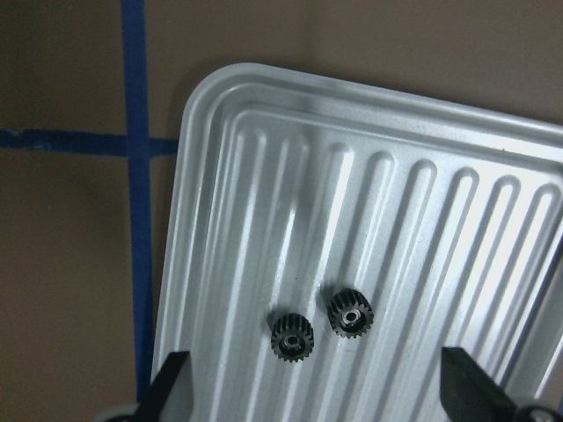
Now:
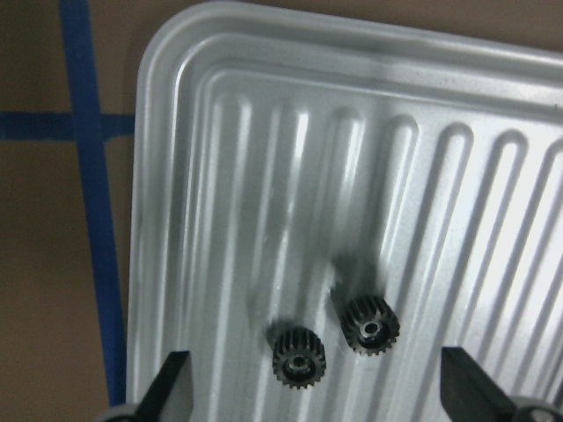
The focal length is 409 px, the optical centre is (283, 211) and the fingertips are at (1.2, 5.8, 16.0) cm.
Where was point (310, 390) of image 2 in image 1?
[299, 365]
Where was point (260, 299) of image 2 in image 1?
[264, 288]
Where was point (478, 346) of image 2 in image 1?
[437, 337]
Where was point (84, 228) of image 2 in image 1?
[129, 224]
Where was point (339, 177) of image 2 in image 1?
[332, 196]
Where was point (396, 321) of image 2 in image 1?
[371, 311]
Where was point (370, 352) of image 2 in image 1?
[349, 335]
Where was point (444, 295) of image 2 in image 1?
[411, 293]
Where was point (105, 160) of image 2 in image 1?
[149, 172]
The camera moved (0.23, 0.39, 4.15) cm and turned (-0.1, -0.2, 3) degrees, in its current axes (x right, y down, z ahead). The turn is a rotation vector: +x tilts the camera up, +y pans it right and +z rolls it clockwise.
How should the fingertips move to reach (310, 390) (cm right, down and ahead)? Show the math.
Same point in image 1: (299, 365)
Lens distortion: small
With the camera's turn undone = (299, 365) rotated by (0.1, 0.2, -3) degrees = (308, 363)
Parallax in y = 363 - 390 = -27 px
Pixels from centre = 363 - 211 = 152 px
Depth = (focal length · move down - pixels from centre · move ahead) / parallax = (409 · 0.39 - 152 · 4.15) / (-27) = (159.51 - 630.8) / (-27) = -471.29 / (-27) = 17.5 cm
Right of the camera = (x - centre x) · depth / focal length = (310 - 283) · 17.5 / 409 = 1.2 cm
Down from the camera = (y - centre y) · depth / focal length = (390 - 211) · 17.5 / 409 = 7.7 cm
Offset = (right, down, depth) - fingertips = (1.2, 7.7, 17.5) - (1.2, 5.8, 16.0) = (0.0, 1.9, 1.5) cm
Would the fingertips close on that exact spot? no
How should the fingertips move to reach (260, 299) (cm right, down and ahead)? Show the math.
Same point in image 1: (264, 288)
Lens distortion: small, but the parallax is too slight for a reliable depth
Depth by eye ≈ 16.4 cm
Right of the camera = (x - centre x) · depth / focal length = (260 - 283) · 16.4 / 409 = -0.9 cm
Down from the camera = (y - centre y) · depth / focal length = (299 - 211) · 16.4 / 409 = 3.5 cm
Offset = (right, down, depth) - fingertips = (-0.9, 3.5, 16.4) - (1.2, 5.8, 16.0) = (-2.1, -2.3, 0.4) cm
Would the fingertips close on that exact spot? no
